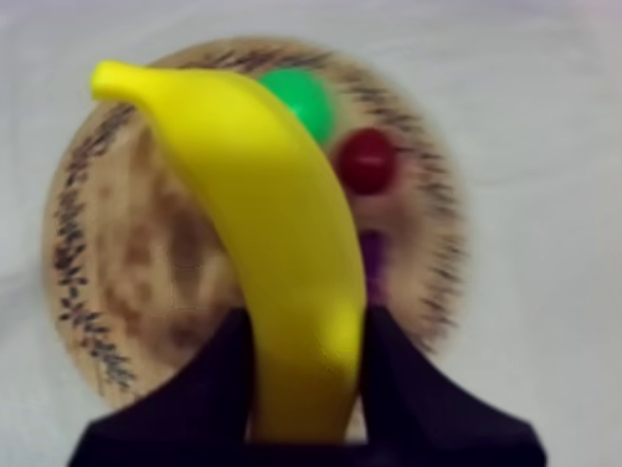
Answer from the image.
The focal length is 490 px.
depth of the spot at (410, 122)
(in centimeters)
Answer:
34.0 centimeters
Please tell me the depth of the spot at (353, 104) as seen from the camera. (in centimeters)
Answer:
33.3 centimeters
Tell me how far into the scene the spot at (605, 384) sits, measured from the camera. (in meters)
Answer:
0.340 meters
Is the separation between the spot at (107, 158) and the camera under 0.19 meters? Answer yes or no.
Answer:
No
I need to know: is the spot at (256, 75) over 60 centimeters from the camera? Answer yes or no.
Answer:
No
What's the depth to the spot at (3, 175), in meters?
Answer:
0.309 meters
